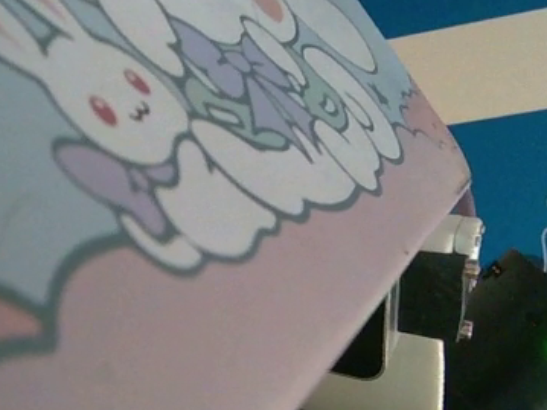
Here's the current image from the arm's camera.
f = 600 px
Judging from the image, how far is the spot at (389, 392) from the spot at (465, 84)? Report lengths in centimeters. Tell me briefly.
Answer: Around 58.9 centimetres, point to point.
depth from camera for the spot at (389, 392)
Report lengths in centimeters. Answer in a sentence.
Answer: It's roughly 17.6 centimetres from the lens.
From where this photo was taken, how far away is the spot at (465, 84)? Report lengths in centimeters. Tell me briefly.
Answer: Approximately 70.7 centimetres.
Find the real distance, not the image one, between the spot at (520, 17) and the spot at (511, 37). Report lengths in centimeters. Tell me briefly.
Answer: Best guess: 2.4 centimetres.
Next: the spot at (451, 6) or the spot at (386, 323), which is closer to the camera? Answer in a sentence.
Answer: The spot at (386, 323) is nearer the lens.
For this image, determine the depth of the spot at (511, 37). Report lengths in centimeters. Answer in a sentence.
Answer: That's 71.1 centimetres.
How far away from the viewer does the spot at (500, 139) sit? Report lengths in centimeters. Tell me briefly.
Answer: About 69.3 centimetres.
